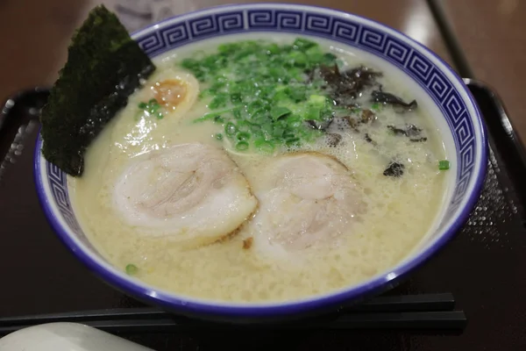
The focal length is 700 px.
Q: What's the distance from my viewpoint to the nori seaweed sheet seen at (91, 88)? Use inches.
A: About 13.2 in.
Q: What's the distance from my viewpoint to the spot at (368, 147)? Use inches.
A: About 13.0 in.
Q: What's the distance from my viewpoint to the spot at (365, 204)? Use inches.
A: About 12.1 in.
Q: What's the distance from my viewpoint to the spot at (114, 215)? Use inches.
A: About 12.2 in.
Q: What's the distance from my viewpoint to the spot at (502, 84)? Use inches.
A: About 16.6 in.
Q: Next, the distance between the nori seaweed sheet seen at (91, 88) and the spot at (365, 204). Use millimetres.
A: About 142 mm.
